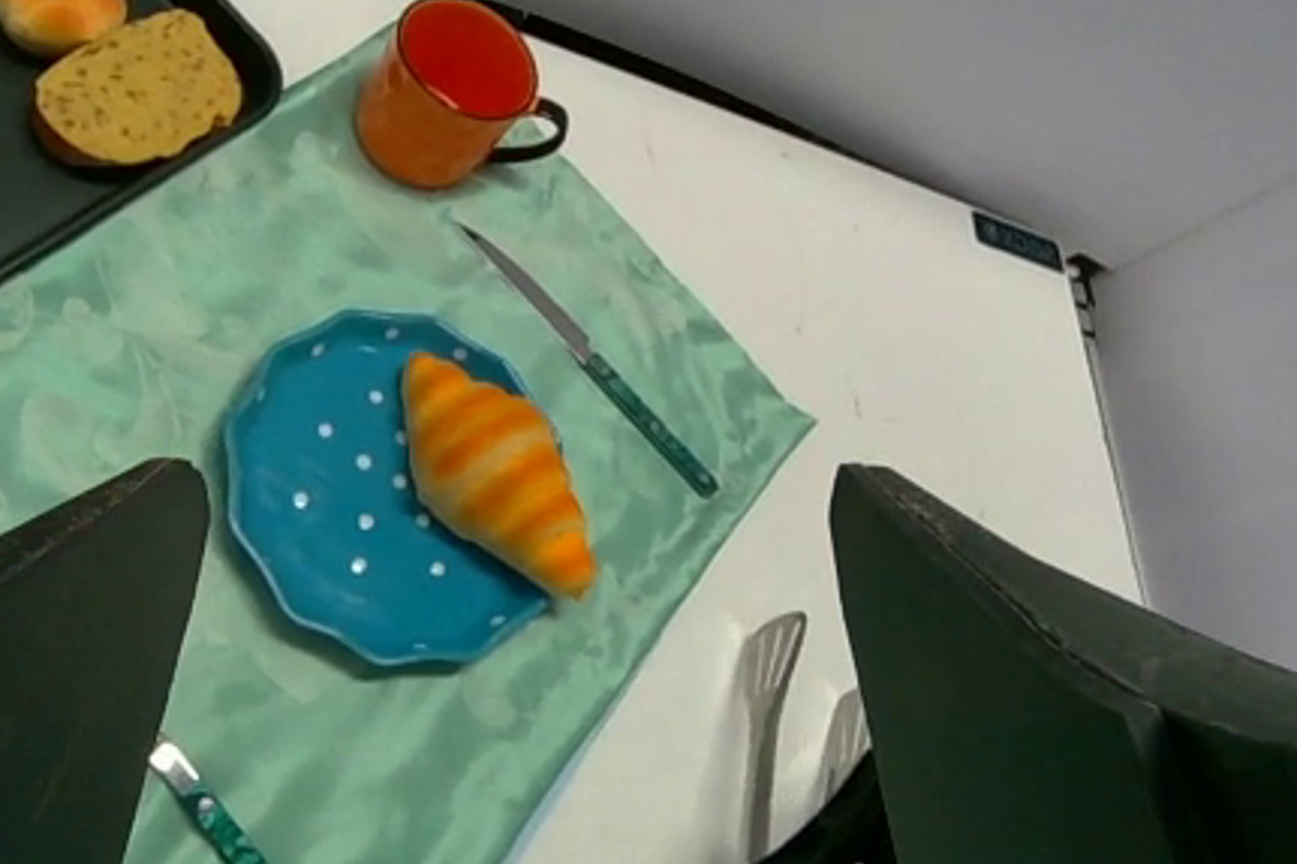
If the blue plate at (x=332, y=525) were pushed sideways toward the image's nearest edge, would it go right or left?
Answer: left
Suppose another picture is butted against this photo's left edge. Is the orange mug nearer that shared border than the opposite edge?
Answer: yes
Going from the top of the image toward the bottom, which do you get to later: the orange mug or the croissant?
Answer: the croissant
